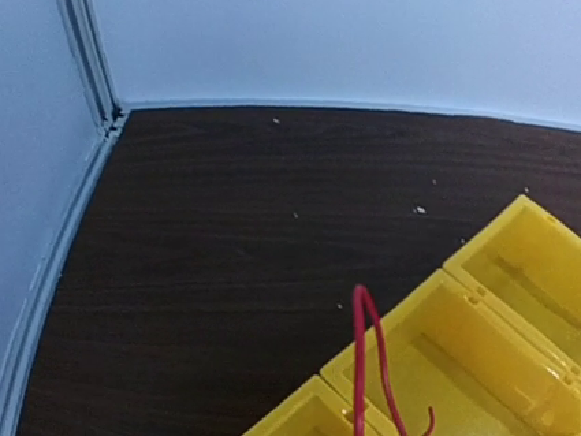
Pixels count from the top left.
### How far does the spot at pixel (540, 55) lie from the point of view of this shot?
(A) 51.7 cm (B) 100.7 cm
(A) 51.7 cm

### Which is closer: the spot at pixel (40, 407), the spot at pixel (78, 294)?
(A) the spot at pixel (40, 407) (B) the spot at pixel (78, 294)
(A) the spot at pixel (40, 407)

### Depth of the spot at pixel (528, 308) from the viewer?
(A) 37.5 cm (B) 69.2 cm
(A) 37.5 cm

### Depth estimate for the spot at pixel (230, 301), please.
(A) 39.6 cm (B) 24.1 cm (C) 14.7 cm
(A) 39.6 cm

